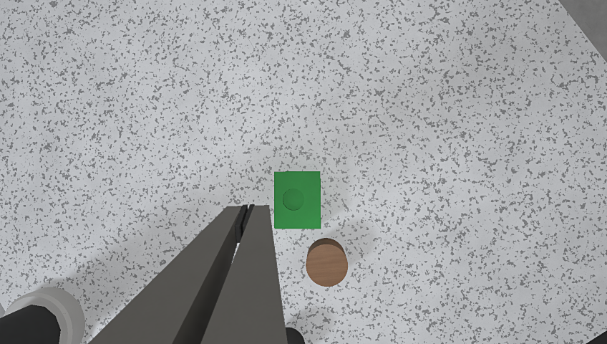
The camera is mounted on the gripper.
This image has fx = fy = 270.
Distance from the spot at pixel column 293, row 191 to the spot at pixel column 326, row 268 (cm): 8.8 cm
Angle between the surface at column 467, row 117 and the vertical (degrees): 90 deg
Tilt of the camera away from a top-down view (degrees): 4 deg
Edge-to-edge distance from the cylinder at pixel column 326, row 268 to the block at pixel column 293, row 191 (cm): 1.6 cm
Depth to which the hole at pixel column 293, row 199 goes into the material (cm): 0.4 cm
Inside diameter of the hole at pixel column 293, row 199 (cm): 2.3 cm
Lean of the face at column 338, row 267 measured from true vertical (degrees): 90 deg
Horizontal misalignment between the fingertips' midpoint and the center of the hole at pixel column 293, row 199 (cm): 0.9 cm
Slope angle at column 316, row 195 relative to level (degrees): 0 deg
